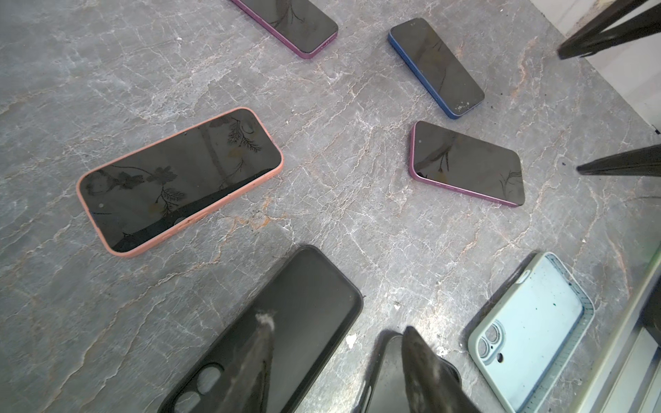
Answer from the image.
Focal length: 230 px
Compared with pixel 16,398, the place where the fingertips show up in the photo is higher.
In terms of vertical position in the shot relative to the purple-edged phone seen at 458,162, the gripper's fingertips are further down.
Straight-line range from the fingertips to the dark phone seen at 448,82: 12.9 in.
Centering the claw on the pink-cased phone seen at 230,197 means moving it 3.6 in left and 0.1 in up.
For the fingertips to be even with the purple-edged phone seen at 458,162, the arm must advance 7.7 in.
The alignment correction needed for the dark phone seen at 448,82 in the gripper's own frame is 5.9 in right and 3.4 in up.
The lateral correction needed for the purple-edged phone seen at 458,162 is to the right.
